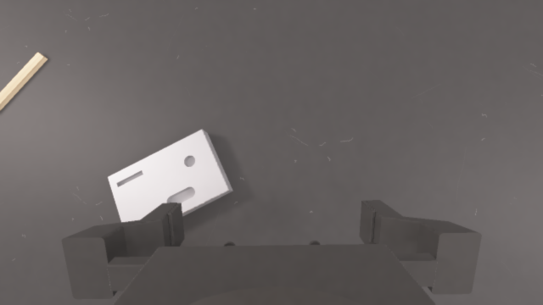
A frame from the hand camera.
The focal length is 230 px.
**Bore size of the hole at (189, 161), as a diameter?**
1.0 centimetres

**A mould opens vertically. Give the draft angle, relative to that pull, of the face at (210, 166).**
90 deg

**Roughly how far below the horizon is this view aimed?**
76 deg

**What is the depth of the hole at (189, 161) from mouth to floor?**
0.6 centimetres

